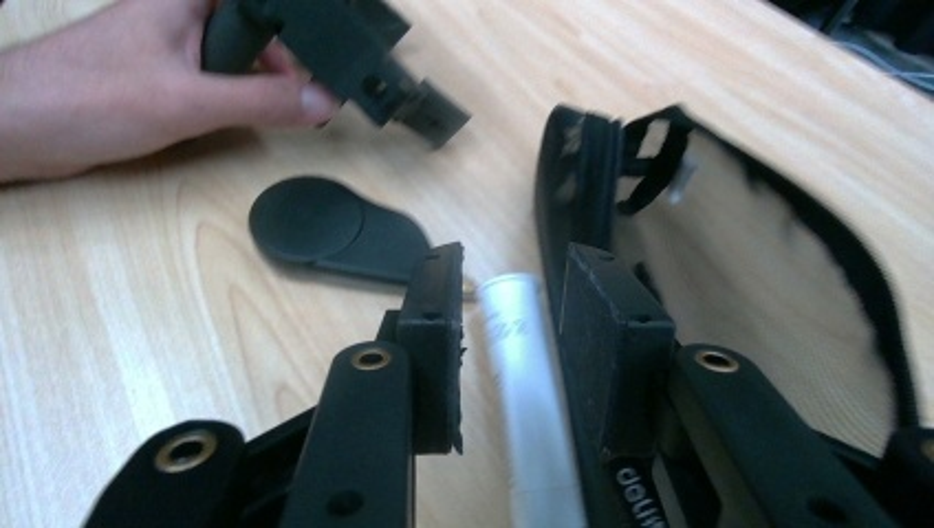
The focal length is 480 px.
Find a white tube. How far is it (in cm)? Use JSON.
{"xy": [529, 375], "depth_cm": 16.7}
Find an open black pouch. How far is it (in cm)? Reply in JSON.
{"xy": [761, 254], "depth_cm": 24.3}
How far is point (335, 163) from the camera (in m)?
0.245
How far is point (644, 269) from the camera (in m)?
0.227
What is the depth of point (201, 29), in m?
0.206
